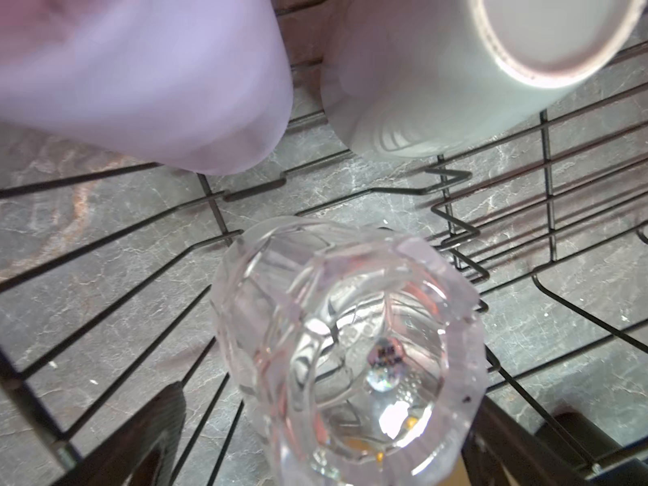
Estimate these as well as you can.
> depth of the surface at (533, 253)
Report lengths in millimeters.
244 mm
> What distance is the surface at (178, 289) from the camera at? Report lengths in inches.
7.7 in
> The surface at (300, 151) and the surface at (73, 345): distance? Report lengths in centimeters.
20.7 cm
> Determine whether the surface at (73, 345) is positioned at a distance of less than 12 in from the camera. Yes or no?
yes
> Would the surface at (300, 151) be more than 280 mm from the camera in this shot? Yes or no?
no
